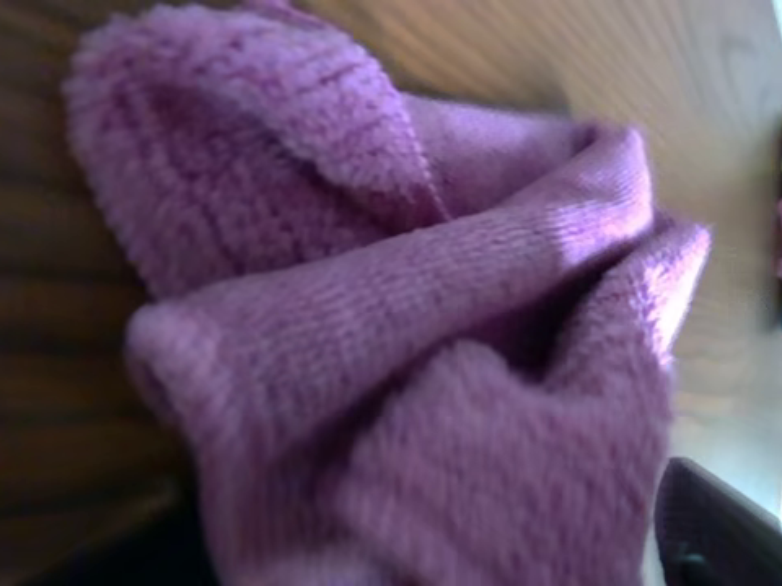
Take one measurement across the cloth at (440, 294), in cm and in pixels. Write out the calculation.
Actual size ≈ 10.3 cm
Edges: (150, 292), (691, 296)
Apparent size = √((691 − 150)² + (296 − 292)²) = 541 px
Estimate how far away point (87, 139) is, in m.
0.070
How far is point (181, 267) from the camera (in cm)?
7.8
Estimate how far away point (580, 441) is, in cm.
7.4
